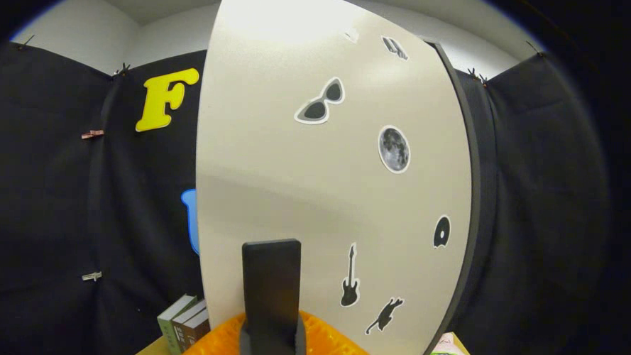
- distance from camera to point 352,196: 174mm
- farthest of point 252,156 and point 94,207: point 94,207
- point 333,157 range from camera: 171mm
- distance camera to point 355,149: 179mm
